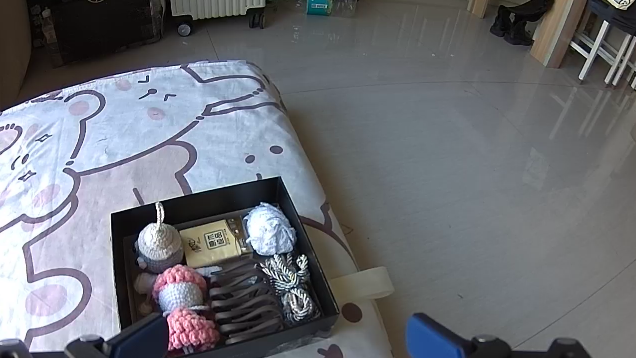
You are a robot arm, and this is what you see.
<question>After mirroring the image left-to-right, is the tan packet seen at 213,246 on the right or left side?
A. right
B. left</question>
<answer>A</answer>
<question>Tapping the black box seen at 119,273 on its right edge sends it which way, away from the centre or toward the centre of the image?
A. toward the centre
B. away from the centre</question>
<answer>B</answer>
